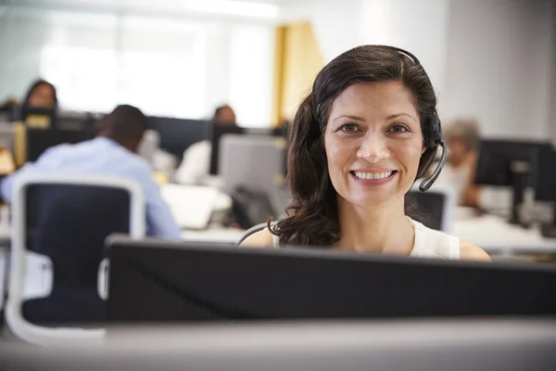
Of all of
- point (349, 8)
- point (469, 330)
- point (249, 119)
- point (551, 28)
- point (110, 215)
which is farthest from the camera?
point (249, 119)

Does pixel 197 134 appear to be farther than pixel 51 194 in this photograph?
Yes

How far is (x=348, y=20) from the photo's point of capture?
342 inches

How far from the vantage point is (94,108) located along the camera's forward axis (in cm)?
970

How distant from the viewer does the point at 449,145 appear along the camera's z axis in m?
4.57

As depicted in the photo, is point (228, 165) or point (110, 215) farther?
point (228, 165)

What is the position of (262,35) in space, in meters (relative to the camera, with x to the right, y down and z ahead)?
(-0.25, -2.40, 10.54)

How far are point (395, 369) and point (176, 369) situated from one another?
124 millimetres

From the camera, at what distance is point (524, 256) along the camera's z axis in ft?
12.1

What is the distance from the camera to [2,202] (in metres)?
3.59

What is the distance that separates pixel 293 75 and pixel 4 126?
719 cm

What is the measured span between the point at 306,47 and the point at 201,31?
166 centimetres

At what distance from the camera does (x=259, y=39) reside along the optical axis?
10547 millimetres

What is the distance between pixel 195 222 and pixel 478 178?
2.06m

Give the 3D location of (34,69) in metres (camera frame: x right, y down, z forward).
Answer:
(-3.51, -1.68, 9.48)

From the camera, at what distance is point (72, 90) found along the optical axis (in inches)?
377

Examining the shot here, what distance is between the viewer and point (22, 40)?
9.33 m

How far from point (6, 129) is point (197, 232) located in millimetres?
1232

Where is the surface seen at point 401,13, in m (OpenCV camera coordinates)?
(1.34, -1.86, 7.11)

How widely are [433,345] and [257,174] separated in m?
3.30

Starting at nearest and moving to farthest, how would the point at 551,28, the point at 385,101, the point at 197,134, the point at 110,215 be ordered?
1. the point at 385,101
2. the point at 110,215
3. the point at 197,134
4. the point at 551,28

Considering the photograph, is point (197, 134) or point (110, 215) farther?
point (197, 134)

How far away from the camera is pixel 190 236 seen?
3236 mm
